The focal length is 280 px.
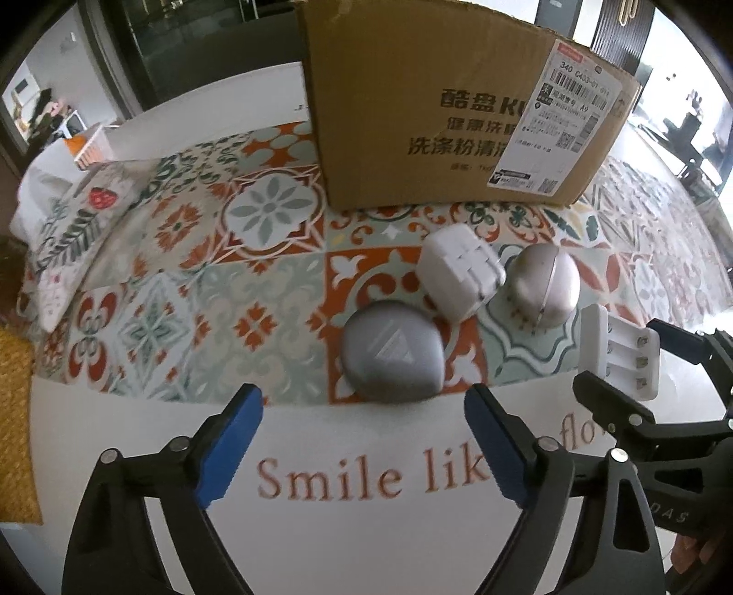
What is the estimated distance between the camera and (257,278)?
0.18m

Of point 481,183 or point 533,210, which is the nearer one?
point 481,183

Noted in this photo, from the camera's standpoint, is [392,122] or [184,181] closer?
[392,122]

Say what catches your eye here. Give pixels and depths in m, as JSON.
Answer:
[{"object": "patterned tile runner", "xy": [220, 293], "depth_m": 0.181}, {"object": "grey rounded case", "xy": [392, 355], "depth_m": 0.134}, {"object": "cardboard box", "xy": [440, 119], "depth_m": 0.129}, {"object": "white plug adapter", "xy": [461, 275], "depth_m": 0.131}, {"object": "silver egg-shaped case", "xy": [545, 284], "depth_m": 0.148}]

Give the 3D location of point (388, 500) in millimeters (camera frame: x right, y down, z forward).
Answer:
(14, 105, 131)

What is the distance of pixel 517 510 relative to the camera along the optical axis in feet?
0.40

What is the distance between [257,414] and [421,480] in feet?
0.32

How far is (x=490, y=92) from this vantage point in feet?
0.35

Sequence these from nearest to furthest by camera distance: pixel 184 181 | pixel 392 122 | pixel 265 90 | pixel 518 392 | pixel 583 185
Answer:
pixel 392 122 < pixel 518 392 < pixel 583 185 < pixel 184 181 < pixel 265 90

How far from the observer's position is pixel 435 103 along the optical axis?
0.12 metres

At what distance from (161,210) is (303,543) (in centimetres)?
31.1

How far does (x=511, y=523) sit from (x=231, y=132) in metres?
0.46

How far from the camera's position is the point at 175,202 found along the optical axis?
0.22 m

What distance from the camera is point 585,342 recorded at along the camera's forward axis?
0.395ft

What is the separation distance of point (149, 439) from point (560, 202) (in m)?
0.39

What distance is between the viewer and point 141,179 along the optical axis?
0.729 feet

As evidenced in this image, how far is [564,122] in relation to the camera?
0.390 ft

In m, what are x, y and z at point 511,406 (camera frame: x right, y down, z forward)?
(0.090, 0.058, 0.148)
